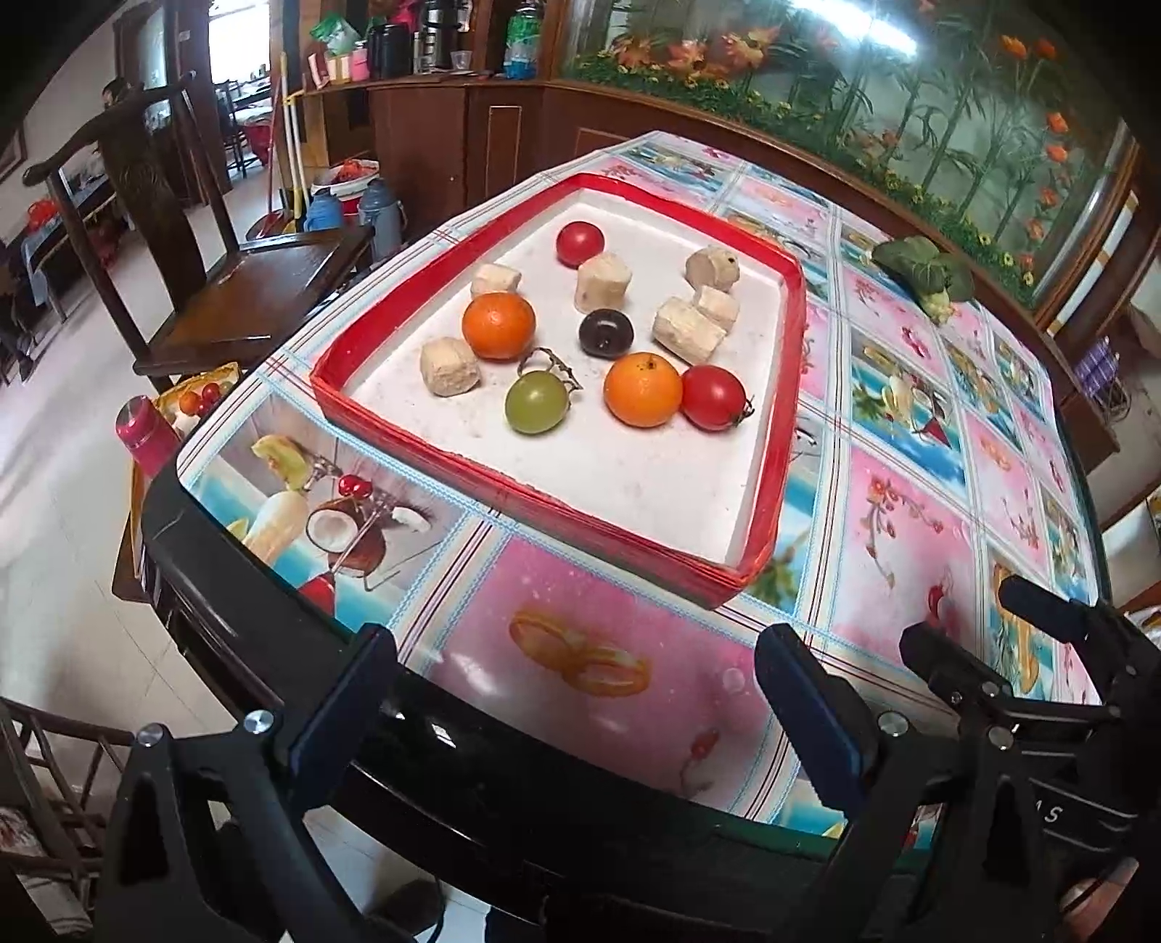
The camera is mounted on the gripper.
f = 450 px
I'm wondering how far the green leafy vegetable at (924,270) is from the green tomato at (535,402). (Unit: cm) about 50.9 cm
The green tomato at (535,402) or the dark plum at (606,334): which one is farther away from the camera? the dark plum
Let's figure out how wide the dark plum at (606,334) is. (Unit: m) about 0.027 m
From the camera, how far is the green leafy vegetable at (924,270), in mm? about 347 mm
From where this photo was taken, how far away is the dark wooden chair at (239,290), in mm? about 601 mm
